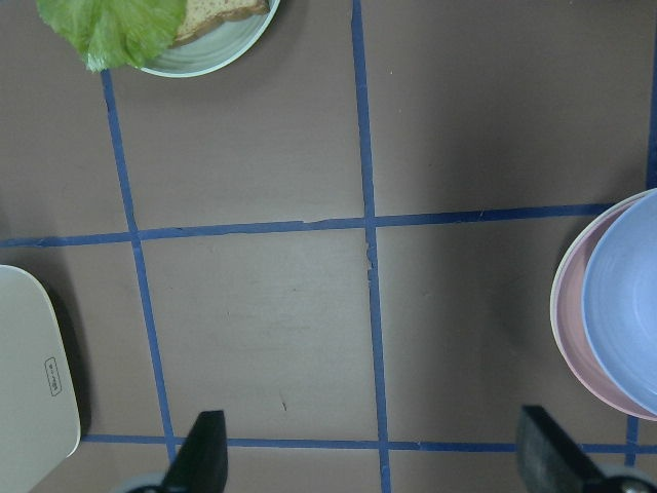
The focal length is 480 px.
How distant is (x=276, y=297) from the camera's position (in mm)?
482

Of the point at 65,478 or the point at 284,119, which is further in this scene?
the point at 65,478

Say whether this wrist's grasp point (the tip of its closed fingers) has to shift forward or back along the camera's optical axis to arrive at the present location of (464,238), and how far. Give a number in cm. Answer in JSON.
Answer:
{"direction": "forward", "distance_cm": 28.1}

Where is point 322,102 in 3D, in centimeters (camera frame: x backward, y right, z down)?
(-43.1, -0.8, -13.2)

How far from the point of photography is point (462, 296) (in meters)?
0.45

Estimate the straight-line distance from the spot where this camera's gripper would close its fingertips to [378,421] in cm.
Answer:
36.3

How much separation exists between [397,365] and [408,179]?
0.612ft

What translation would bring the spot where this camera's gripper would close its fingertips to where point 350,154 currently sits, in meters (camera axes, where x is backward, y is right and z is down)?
(-0.278, 0.005, -0.144)

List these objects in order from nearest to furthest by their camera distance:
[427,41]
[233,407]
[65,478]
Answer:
[427,41]
[233,407]
[65,478]

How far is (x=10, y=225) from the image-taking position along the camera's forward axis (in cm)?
51.0

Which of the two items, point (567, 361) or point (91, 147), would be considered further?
point (91, 147)

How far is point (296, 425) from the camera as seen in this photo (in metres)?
0.51

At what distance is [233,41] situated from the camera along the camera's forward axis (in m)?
0.42

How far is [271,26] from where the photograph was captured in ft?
1.39

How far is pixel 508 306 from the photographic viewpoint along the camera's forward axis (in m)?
0.45

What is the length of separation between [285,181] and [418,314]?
0.18 m

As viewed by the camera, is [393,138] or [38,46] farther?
[38,46]

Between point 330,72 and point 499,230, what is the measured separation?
0.21 metres

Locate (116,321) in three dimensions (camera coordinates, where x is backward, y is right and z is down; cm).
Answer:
(-51.9, -23.4, 8.0)

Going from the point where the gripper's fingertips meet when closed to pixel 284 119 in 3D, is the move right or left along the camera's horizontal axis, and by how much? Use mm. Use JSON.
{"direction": "left", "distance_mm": 55}

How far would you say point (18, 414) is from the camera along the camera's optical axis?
0.45m

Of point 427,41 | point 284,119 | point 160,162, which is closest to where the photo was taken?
point 427,41

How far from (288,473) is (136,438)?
18.3 centimetres

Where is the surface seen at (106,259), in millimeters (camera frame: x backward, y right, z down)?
(-502, -237, 12)

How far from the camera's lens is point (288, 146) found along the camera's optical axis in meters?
0.45

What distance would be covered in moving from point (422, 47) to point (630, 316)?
302mm

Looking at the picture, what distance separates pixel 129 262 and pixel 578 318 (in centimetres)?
44.3
